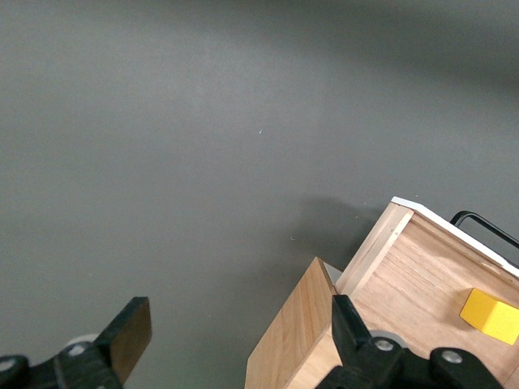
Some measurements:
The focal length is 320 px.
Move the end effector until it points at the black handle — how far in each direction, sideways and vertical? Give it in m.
0.279 to the right / 0.014 up
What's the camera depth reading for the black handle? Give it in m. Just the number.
0.424
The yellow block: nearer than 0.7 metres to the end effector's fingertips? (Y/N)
Y
